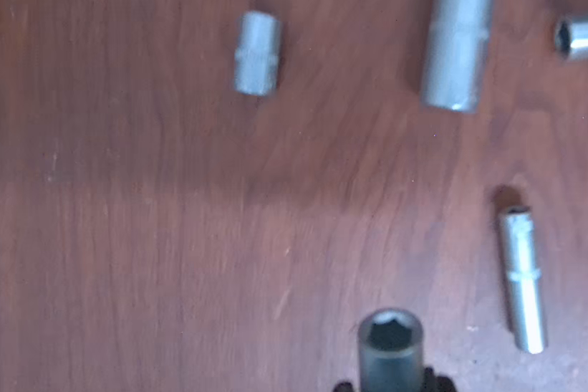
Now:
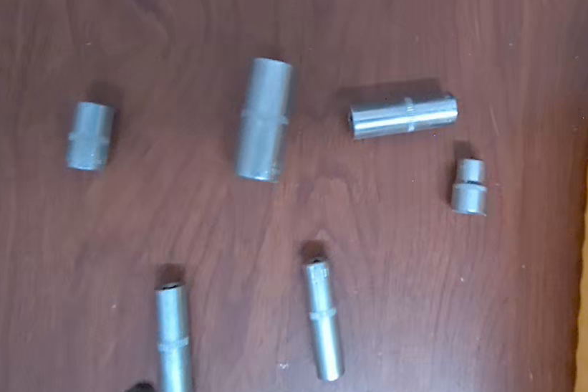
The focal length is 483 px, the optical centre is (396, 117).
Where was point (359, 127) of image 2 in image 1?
[577, 45]
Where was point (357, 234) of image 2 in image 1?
[562, 180]
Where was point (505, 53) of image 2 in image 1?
out of view
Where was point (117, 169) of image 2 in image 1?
[285, 93]
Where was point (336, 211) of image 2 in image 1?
[537, 151]
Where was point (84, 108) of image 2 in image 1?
[253, 20]
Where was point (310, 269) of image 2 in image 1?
[509, 221]
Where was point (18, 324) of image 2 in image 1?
[191, 263]
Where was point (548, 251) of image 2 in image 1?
out of view
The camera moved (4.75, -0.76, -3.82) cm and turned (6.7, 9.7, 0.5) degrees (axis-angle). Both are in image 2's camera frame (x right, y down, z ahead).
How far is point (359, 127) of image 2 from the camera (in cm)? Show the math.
Same point in image 1: (577, 45)
Lens distortion: small
Corrected for the turn = (577, 45) rotated by (-6.7, -9.7, -0.5) degrees = (487, 103)
Disparity in x = 487 − 359 = 128 px
Pixels from centre = 487 − 396 = 91 px
Depth = (focal length × move right − pixels from centre × move ahead) / disparity = (483 × 4.75 − 91 × (-3.82)) / 128 = (2294.25 − (-347.62)) / 128 = 2641.87 / 128 = 20.6 cm
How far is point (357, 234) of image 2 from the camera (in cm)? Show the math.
Same point in image 1: (562, 180)
Lens distortion: small, but non-square pixels can throw off triangulation
Depth ≈ 21.5 cm
